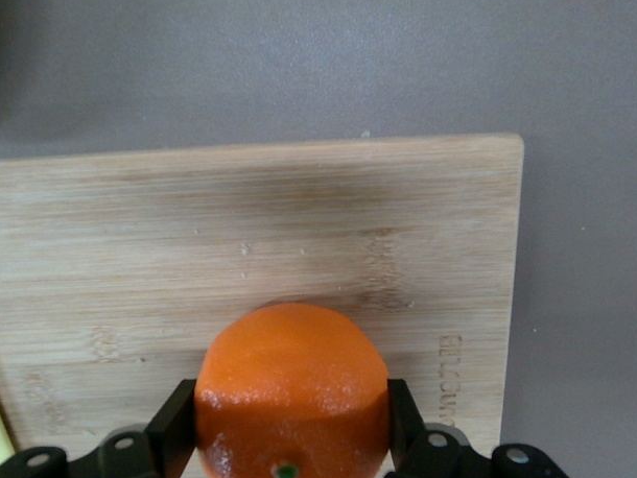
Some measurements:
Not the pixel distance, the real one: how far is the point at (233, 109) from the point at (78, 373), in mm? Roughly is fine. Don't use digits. One hundred thirty-six millimetres.
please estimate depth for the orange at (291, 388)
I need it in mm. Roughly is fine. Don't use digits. One hundred twenty-five millimetres.
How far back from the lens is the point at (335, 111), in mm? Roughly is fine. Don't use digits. One hundred sixty-three millimetres.
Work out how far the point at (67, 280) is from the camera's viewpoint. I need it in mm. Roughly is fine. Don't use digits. One hundred sixty-eight millimetres.
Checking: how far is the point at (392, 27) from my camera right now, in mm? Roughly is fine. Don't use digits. One hundred fifty-five millimetres.
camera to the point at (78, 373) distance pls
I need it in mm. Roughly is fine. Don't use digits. One hundred eighty millimetres.
